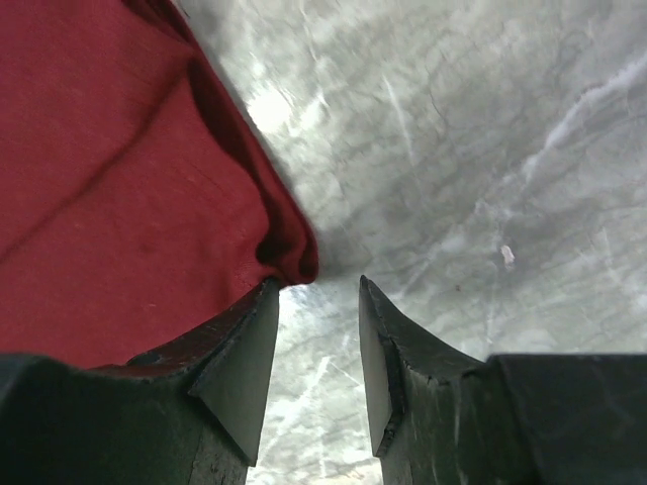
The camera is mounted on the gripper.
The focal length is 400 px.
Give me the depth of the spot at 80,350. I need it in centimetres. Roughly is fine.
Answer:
18 cm.
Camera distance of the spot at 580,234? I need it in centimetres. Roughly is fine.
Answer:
13 cm.
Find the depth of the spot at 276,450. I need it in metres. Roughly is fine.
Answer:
0.20 m.
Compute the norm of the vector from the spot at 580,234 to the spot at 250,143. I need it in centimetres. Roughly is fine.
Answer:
12 cm.
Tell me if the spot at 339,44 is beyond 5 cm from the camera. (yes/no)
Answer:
Yes.
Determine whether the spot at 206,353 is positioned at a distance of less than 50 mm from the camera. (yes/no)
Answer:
No.
